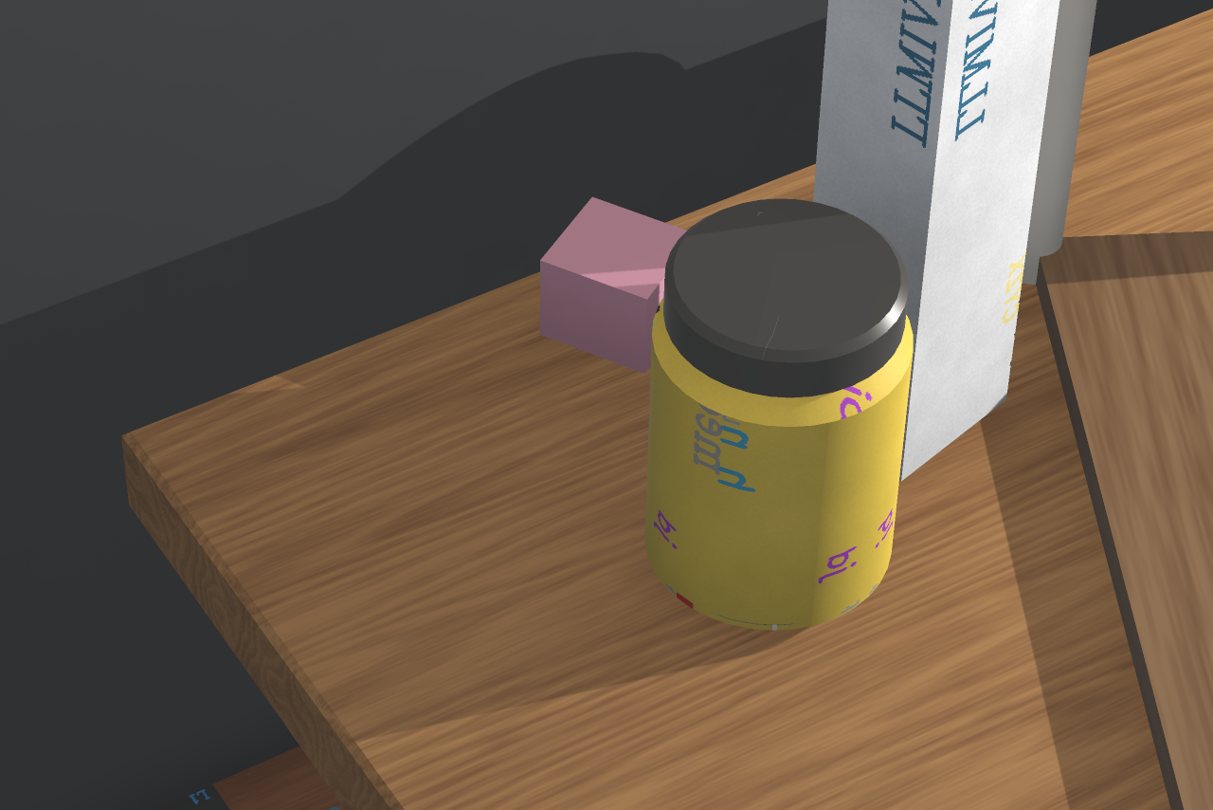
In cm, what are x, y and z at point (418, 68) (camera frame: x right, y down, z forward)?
(-7.6, -13.5, 139.1)

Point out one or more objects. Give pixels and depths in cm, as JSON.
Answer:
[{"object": "block", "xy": [606, 283], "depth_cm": 91.0}]

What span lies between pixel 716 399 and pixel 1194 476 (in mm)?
149

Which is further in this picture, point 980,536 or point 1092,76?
point 1092,76

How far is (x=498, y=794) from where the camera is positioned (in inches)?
32.27

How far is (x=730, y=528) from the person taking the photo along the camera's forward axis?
82.9 cm

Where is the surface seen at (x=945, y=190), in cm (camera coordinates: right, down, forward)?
(8.1, -5.2, 83.2)

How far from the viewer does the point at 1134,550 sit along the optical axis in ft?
2.843

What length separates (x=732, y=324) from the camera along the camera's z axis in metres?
0.798

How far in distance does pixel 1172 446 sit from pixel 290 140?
0.567 metres

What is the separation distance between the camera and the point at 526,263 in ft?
4.915

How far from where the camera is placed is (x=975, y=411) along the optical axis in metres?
0.908

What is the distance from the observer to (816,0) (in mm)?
1494

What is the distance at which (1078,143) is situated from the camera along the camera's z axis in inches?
39.26

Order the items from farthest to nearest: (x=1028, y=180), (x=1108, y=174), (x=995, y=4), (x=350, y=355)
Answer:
(x=1108, y=174) → (x=350, y=355) → (x=1028, y=180) → (x=995, y=4)

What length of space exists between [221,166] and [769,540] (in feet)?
1.914

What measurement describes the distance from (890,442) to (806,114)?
0.725 metres

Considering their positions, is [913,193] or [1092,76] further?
[1092,76]
